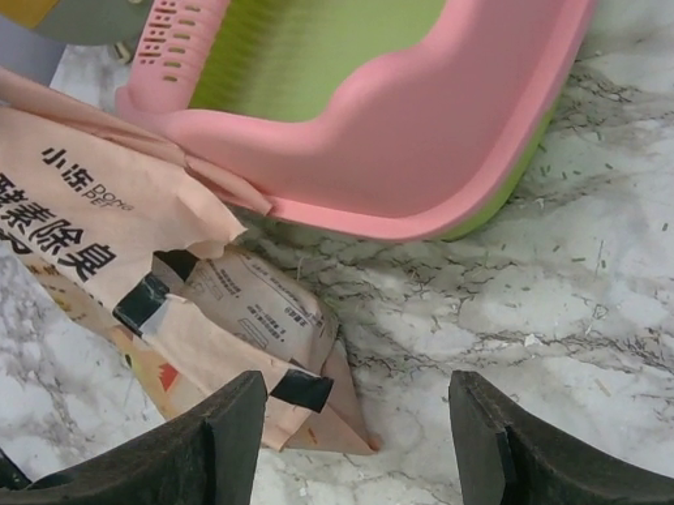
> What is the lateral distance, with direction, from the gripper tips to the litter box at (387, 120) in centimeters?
It's 1.2 centimeters right.
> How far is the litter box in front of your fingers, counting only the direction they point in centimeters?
Roughly 12.7 centimeters ahead of the tips.
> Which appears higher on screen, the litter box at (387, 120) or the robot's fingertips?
In the image, the litter box at (387, 120) appears higher than the robot's fingertips.
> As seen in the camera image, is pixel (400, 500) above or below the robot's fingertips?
In the camera image, pixel (400, 500) is below the robot's fingertips.
